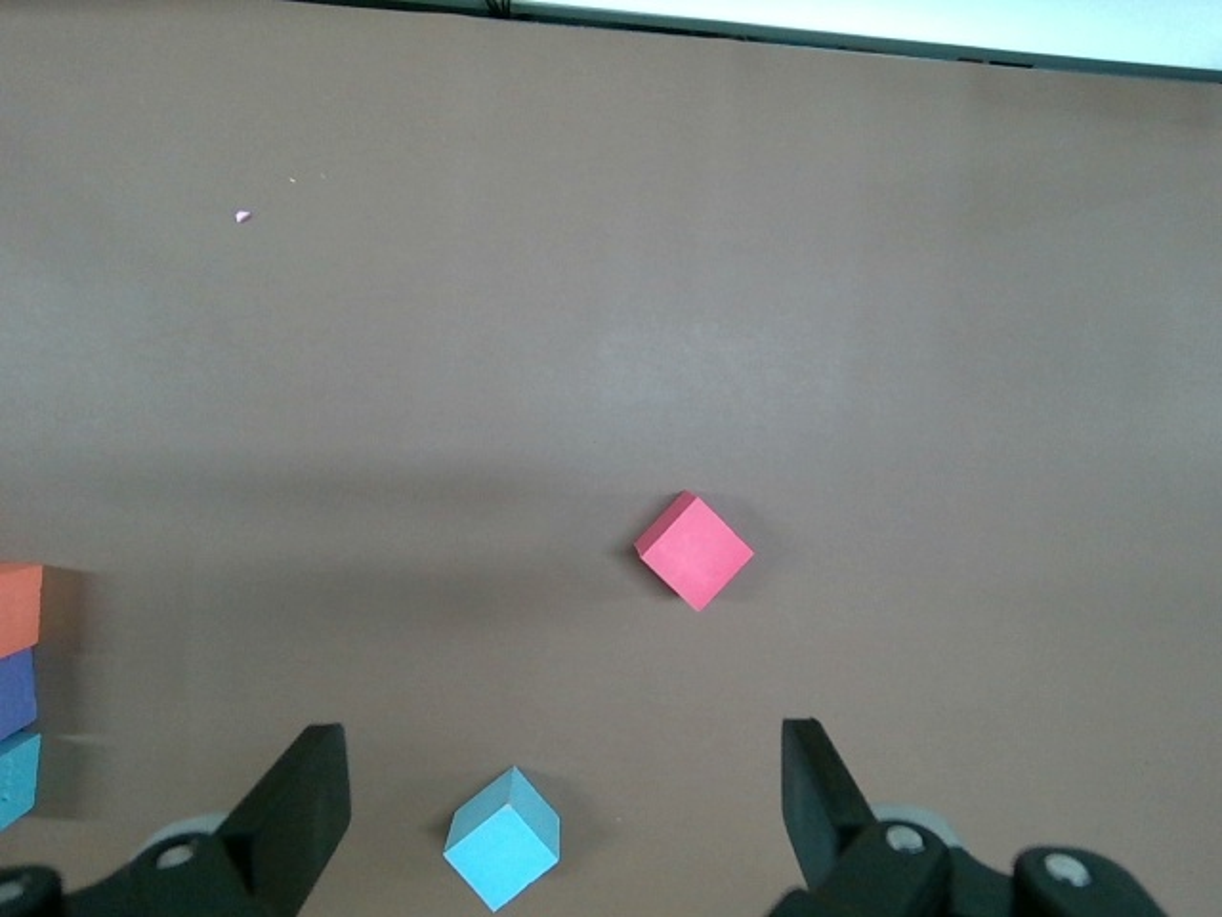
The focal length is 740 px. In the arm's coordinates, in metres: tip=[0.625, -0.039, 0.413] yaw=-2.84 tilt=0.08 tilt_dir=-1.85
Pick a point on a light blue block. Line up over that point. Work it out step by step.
Light blue block: at (503, 845)
Going straight down, the gripper lands at: (573, 513)
Offset right in the image: about -0.055 m
Offset up in the image: about -0.234 m
Image right, in the arm's axes = (cos(yaw), sin(yaw)) = (cos(-2.84), sin(-2.84)) = (-0.955, -0.297)
Image up, in the arm's axes = (-sin(yaw), cos(yaw)) = (0.297, -0.955)
Move = offset right * image right + offset up * image up = -0.055 * (-0.955, -0.297) + (-0.234) * (0.297, -0.955) = (-0.017, 0.240) m
Goal = tip + move = (0.625, -0.039) + (-0.017, 0.240) = (0.608, 0.201) m
Length of the move = sqrt((-0.017)^2 + 0.240^2) = 0.241 m
Already lined up (within 0.02 m)? 0.241 >= 0.02, so no
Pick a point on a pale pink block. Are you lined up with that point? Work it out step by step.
Pale pink block: at (690, 545)
Going straight down, the gripper lands at: (573, 513)
Offset right in the image: about 0.083 m
Offset up in the image: about -0.017 m
Image right, in the arm's axes = (cos(yaw), sin(yaw)) = (cos(-2.84), sin(-2.84)) = (-0.955, -0.297)
Image up, in the arm's axes = (-sin(yaw), cos(yaw)) = (0.297, -0.955)
Move = offset right * image right + offset up * image up = 0.083 * (-0.955, -0.297) + (-0.017) * (0.297, -0.955) = (-0.084, -0.008) m
Goal = tip + move = (0.625, -0.039) + (-0.084, -0.008) = (0.541, -0.047) m
Length of the move = sqrt((-0.084)^2 + (-0.008)^2) = 0.084 m
Lined up (within 0.02 m)? 0.084 >= 0.02, so no
